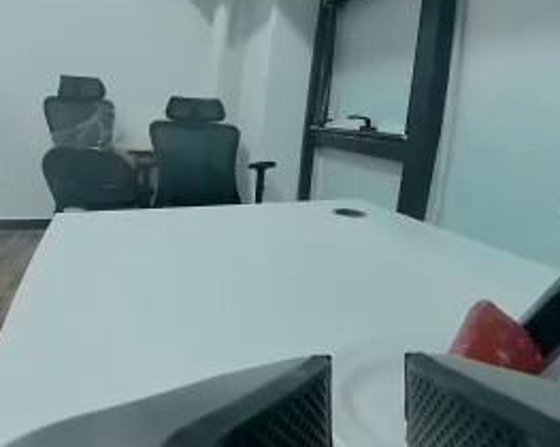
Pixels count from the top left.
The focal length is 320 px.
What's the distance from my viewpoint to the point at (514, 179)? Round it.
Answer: ~76 centimeters
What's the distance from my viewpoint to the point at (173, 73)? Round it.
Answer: ~243 centimeters
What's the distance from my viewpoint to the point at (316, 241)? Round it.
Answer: ~46 centimeters
